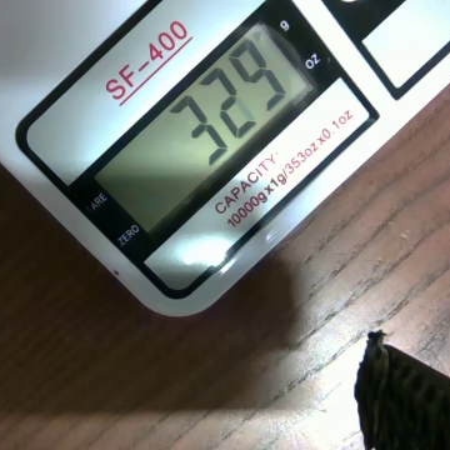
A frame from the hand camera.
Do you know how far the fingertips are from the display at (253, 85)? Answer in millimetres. 69mm.
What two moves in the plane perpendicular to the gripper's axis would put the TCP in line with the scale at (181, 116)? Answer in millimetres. Right by 3mm, up by 53mm.
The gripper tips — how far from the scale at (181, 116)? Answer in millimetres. 59mm.
